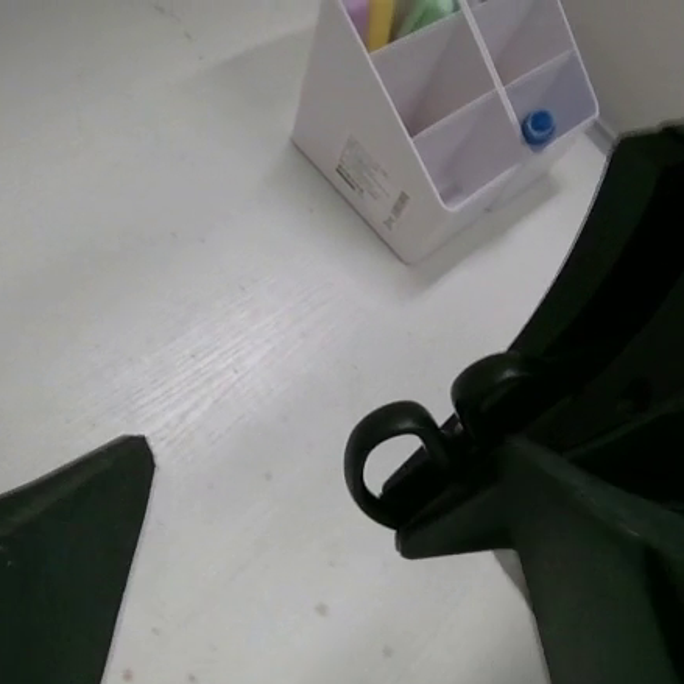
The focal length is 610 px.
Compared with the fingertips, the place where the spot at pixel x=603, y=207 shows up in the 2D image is higher.
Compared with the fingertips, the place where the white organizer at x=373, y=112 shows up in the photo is higher.
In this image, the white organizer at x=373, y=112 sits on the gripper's right.
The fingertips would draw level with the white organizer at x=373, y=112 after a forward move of 29.3 cm.
